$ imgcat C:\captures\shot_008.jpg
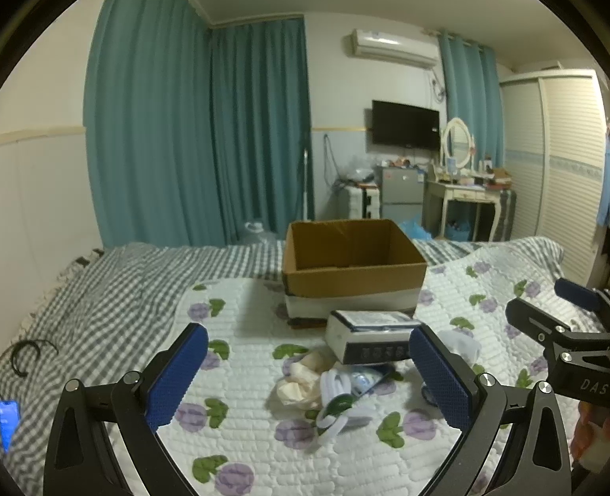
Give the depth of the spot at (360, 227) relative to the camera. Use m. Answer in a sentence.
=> The estimated depth of the spot at (360, 227) from the camera is 0.495 m.
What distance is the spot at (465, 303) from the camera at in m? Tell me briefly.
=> The depth of the spot at (465, 303) is 0.396 m.
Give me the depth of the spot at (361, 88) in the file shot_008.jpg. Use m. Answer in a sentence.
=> The distance between the lens and the spot at (361, 88) in the file shot_008.jpg is 1.867 m.
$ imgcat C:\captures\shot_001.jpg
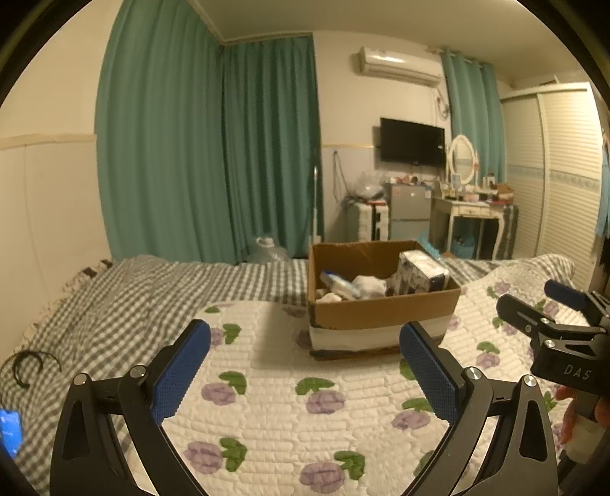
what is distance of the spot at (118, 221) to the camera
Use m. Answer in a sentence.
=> Relative to the camera, the spot at (118, 221) sits at a depth of 0.737 m.
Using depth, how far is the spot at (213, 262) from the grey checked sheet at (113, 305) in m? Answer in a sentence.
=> The distance separating the spot at (213, 262) and the grey checked sheet at (113, 305) is roughly 1.458 m.
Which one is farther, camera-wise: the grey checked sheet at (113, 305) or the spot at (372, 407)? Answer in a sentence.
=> Between the grey checked sheet at (113, 305) and the spot at (372, 407), the more distant from the lens is the grey checked sheet at (113, 305).
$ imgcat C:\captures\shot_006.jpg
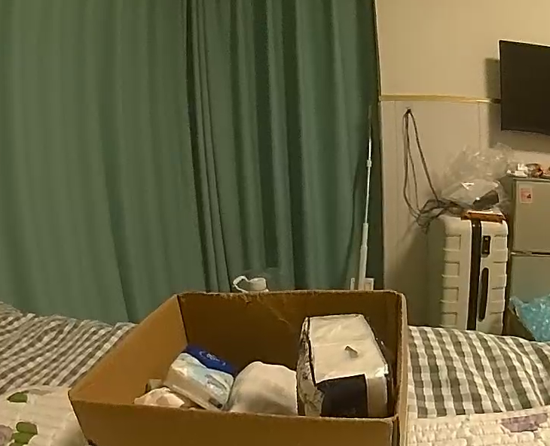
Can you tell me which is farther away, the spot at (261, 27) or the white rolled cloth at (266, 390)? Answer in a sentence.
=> Of the spot at (261, 27) and the white rolled cloth at (266, 390), the one with the larger depth is the spot at (261, 27).
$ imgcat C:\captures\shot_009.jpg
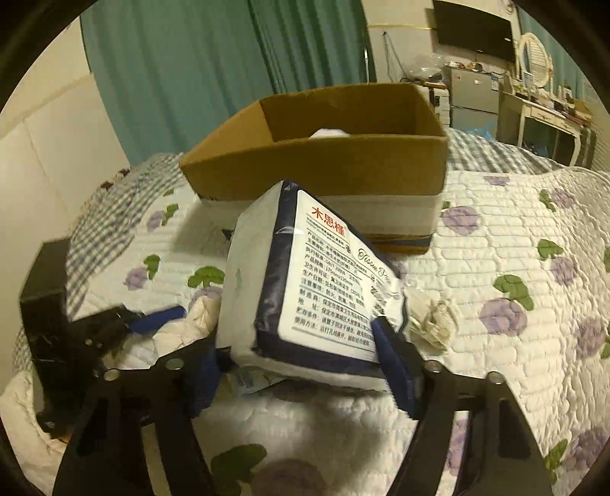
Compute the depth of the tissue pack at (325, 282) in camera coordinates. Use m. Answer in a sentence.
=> From the lens, the tissue pack at (325, 282) is about 0.093 m away.
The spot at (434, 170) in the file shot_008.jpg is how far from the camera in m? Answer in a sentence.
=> The distance from the camera to the spot at (434, 170) in the file shot_008.jpg is 2.000 m.
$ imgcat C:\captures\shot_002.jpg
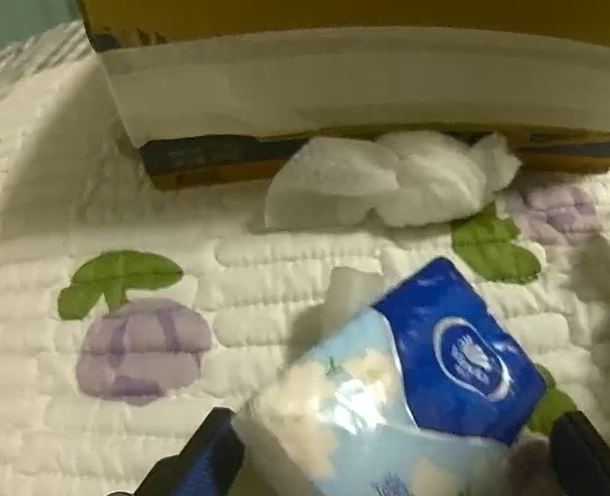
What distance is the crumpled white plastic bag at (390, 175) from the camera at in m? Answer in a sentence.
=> The estimated depth of the crumpled white plastic bag at (390, 175) from the camera is 0.142 m.
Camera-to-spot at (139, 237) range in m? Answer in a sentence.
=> Along the camera's viewing axis, the spot at (139, 237) is 0.160 m out.
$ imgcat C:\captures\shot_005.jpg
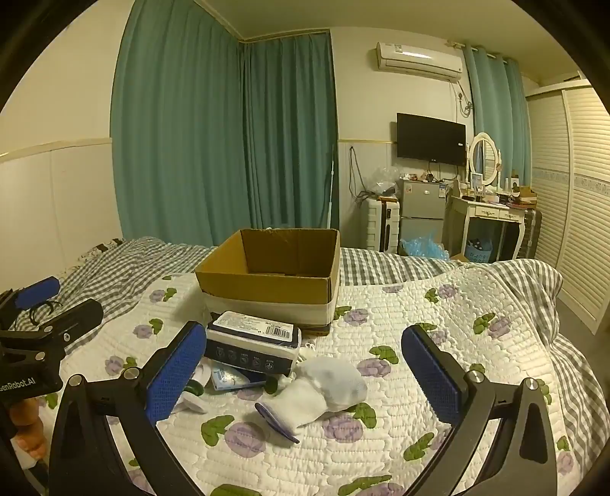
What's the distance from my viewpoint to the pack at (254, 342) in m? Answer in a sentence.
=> The pack at (254, 342) lies at roughly 0.248 m from the camera.
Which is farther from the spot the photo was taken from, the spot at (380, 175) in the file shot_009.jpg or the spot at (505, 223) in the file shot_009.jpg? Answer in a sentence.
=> Comparing the spot at (505, 223) in the file shot_009.jpg and the spot at (380, 175) in the file shot_009.jpg, the more distant object is the spot at (505, 223) in the file shot_009.jpg.
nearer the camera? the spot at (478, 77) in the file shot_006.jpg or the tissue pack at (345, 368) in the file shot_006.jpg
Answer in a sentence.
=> Comparing the spot at (478, 77) in the file shot_006.jpg with the tissue pack at (345, 368) in the file shot_006.jpg, the nearer to the camera is the tissue pack at (345, 368) in the file shot_006.jpg.
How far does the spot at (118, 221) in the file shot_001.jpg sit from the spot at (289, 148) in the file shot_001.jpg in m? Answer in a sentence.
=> Measured in 3D, the distance from the spot at (289, 148) in the file shot_001.jpg to the spot at (118, 221) in the file shot_001.jpg is 1.692 m.
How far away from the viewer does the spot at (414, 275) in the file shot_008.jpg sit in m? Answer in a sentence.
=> Seen from the camera, the spot at (414, 275) in the file shot_008.jpg lies at a depth of 0.341 m.
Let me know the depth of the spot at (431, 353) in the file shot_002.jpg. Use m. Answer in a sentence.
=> The z-distance from the camera to the spot at (431, 353) in the file shot_002.jpg is 0.093 m.
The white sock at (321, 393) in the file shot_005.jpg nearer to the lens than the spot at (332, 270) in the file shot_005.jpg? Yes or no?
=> yes
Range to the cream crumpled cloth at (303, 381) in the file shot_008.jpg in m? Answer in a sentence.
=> The distance between the lens and the cream crumpled cloth at (303, 381) in the file shot_008.jpg is 0.261 m.
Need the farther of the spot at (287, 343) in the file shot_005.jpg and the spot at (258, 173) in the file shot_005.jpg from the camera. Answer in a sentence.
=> Of the spot at (287, 343) in the file shot_005.jpg and the spot at (258, 173) in the file shot_005.jpg, the camera is farther from the spot at (258, 173) in the file shot_005.jpg.
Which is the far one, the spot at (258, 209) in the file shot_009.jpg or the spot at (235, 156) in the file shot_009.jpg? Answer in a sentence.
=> Checking the spot at (258, 209) in the file shot_009.jpg against the spot at (235, 156) in the file shot_009.jpg, the farther from the camera turns out to be the spot at (235, 156) in the file shot_009.jpg.
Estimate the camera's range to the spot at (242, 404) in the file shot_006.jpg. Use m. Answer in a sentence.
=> The depth of the spot at (242, 404) in the file shot_006.jpg is 0.339 m.
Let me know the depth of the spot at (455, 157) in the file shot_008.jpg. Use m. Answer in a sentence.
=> The distance between the lens and the spot at (455, 157) in the file shot_008.jpg is 2.027 m.
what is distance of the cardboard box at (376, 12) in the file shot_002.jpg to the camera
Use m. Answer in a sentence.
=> From the lens, the cardboard box at (376, 12) in the file shot_002.jpg is about 0.115 m away.
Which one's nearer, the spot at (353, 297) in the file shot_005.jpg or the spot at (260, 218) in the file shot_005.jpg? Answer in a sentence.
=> Between the spot at (353, 297) in the file shot_005.jpg and the spot at (260, 218) in the file shot_005.jpg, the one that comes first in depth is the spot at (353, 297) in the file shot_005.jpg.
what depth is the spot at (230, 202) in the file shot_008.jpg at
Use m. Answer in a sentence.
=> From the look of it, the spot at (230, 202) in the file shot_008.jpg is 2.231 m from the camera.
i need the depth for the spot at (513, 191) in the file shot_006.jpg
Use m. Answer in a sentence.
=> The photo places the spot at (513, 191) in the file shot_006.jpg at a depth of 1.618 m.
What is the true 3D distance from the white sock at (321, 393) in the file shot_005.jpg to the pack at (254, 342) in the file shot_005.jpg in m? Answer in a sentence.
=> Measured in 3D, the distance from the white sock at (321, 393) in the file shot_005.jpg to the pack at (254, 342) in the file shot_005.jpg is 0.093 m.
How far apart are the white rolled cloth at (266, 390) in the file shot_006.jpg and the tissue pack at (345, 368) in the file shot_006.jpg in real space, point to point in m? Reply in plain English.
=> Straight-line distance, the white rolled cloth at (266, 390) in the file shot_006.jpg to the tissue pack at (345, 368) in the file shot_006.jpg: 0.114 m.
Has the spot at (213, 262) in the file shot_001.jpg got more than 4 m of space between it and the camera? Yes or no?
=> no
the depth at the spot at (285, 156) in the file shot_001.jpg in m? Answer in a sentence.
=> Along the camera's viewing axis, the spot at (285, 156) in the file shot_001.jpg is 2.057 m out.
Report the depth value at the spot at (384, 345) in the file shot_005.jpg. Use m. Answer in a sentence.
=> The z-distance from the camera to the spot at (384, 345) in the file shot_005.jpg is 0.331 m.
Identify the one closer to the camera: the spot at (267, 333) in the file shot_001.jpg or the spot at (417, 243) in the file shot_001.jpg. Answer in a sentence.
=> Checking the spot at (267, 333) in the file shot_001.jpg against the spot at (417, 243) in the file shot_001.jpg, the one with less depth is the spot at (267, 333) in the file shot_001.jpg.
